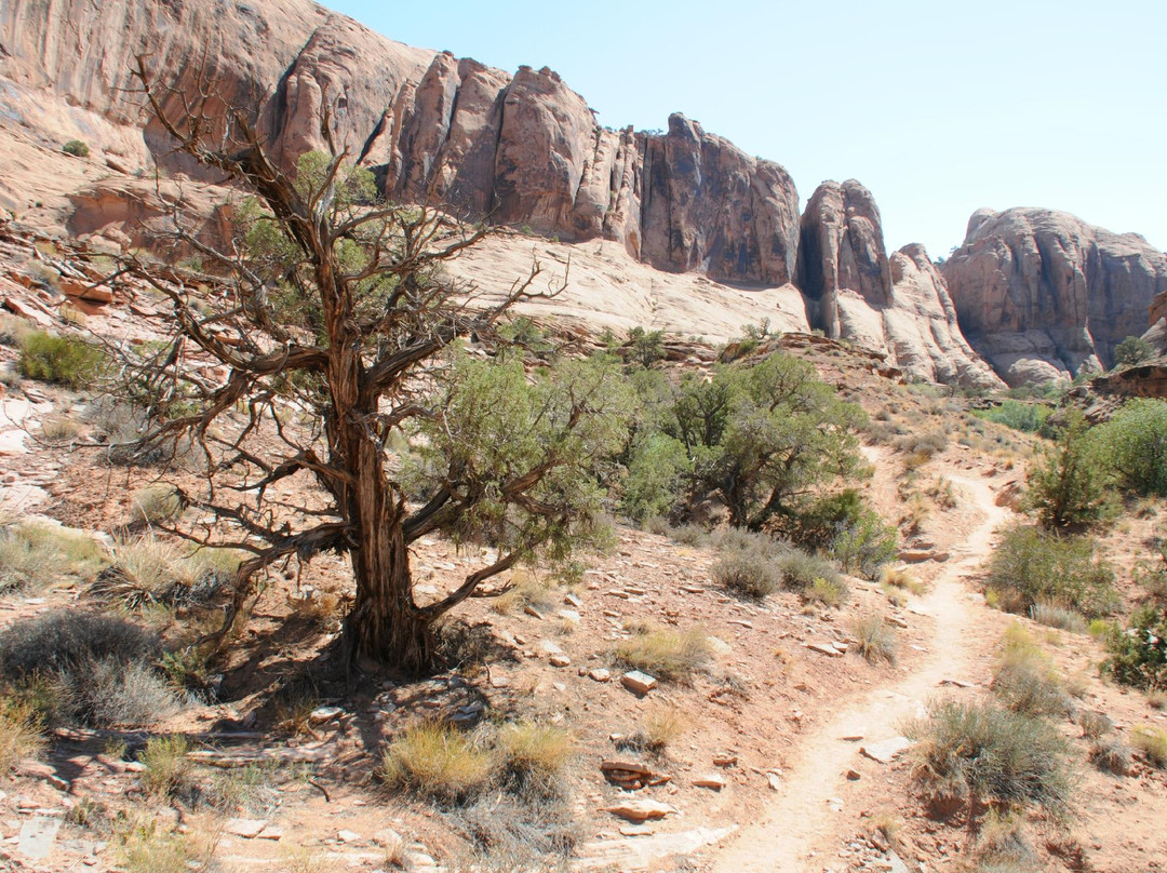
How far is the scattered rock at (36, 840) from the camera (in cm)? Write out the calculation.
Endpoints: (44, 816), (30, 858)
True span ≈ 21.2 cm
Span in pixels = √((44 - 30)² + (858 - 816)²) = 44 px
Focal length ≈ 620 px
Depth = focal length × true span / span in pixels = 620 × 21.2 / 44 = 298.7 cm
